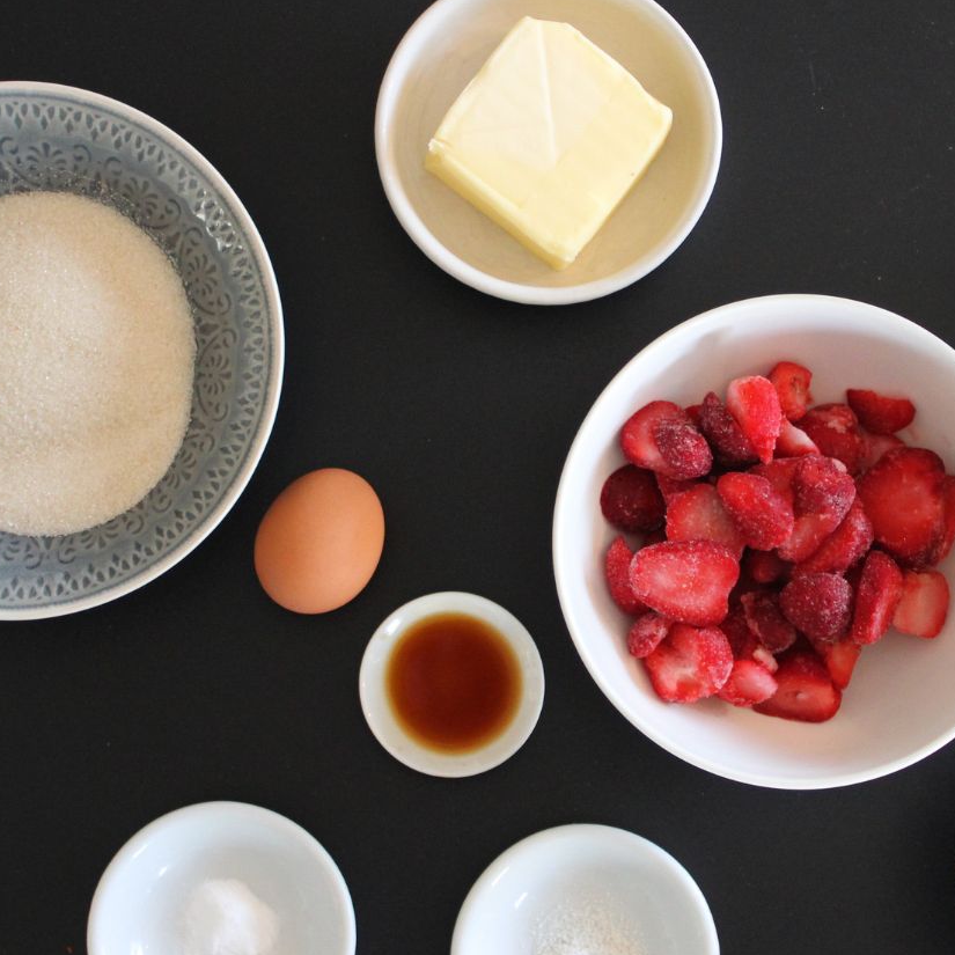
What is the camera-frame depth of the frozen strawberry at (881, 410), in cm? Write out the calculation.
Edges: (846, 400), (915, 416)
Real span parallel to the image plane ≈ 2.6 cm
Span in pixels = √((915 - 846)² + (416 - 400)²) = 71 px
Focal length ≈ 1950 px
Distance = focal length · real span / span in pixels = 1950 · 2.6 / 71 = 71.4 cm
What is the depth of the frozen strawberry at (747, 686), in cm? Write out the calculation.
Edges: (761, 663), (738, 707)
Real span parallel to the image plane ≈ 1.8 cm
Span in pixels = √((761 - 738)² + (707 - 663)²) = 50 px
Distance = focal length · real span / span in pixels = 1950 · 1.8 / 50 = 70.2 cm
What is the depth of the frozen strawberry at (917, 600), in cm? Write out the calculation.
Edges: (922, 571), (922, 639)
Real span parallel to the image plane ≈ 2.5 cm
Span in pixels = 639 - 571 = 68 px
Distance = focal length · real span / span in pixels = 1950 · 2.5 / 68 = 71.7 cm
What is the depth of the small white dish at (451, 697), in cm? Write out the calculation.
Edges: (358, 685), (544, 685)
Real span parallel to the image plane ≈ 7.2 cm
Span in pixels = 544 - 358 = 186 px
Distance = focal length · real span / span in pixels = 1950 · 7.2 / 186 = 75.5 cm
